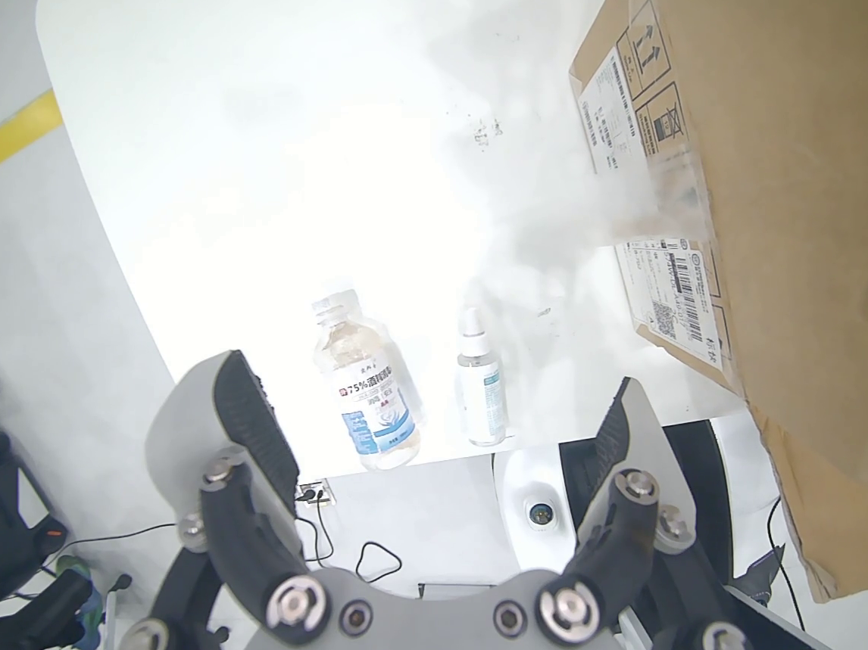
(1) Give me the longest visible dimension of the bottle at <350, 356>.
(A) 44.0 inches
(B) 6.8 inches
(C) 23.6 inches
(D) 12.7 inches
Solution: B
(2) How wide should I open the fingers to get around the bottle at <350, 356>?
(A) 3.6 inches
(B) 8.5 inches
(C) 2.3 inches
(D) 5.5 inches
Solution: C
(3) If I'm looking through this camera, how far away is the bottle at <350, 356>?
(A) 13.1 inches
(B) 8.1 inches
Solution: A
